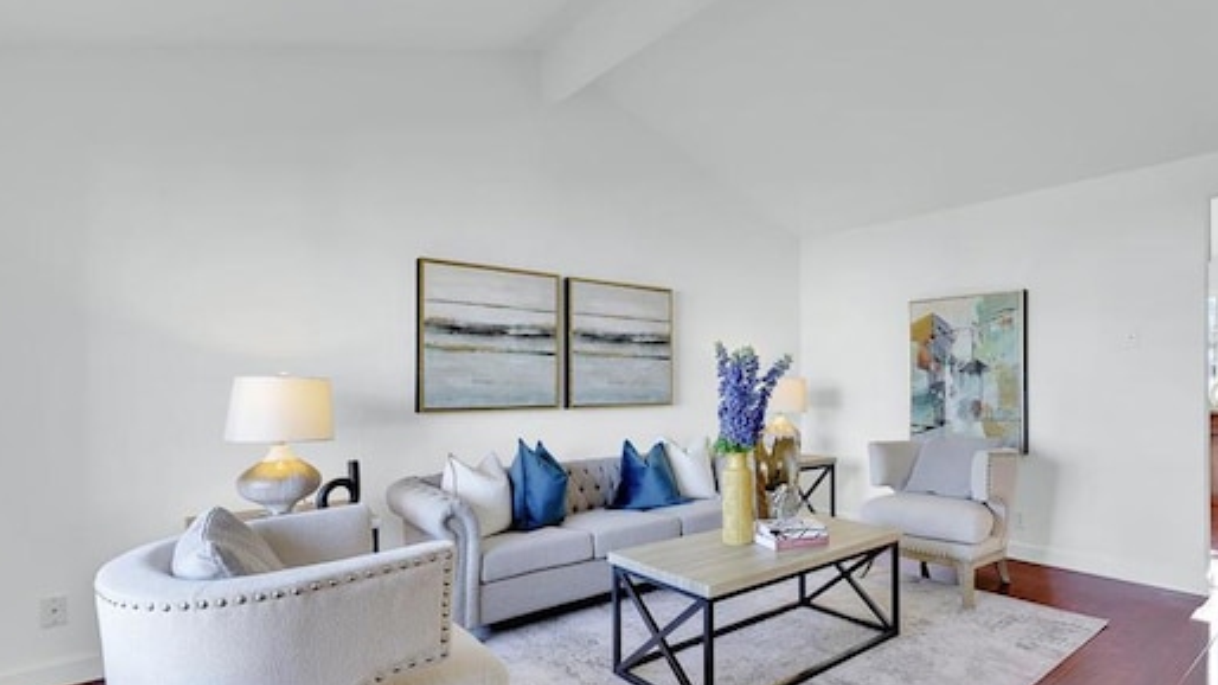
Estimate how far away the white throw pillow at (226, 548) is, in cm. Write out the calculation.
Edge pixels: (170, 570), (278, 557)
Physical size ≈ 26.0 cm
Size in the image = √((278 − 170)² + (570 − 557)²) = 109 px
Focal length ≈ 670 px
Distance = focal length × physical size ÷ size in the image = 670 × 26.0 ÷ 109 = 159.8 cm
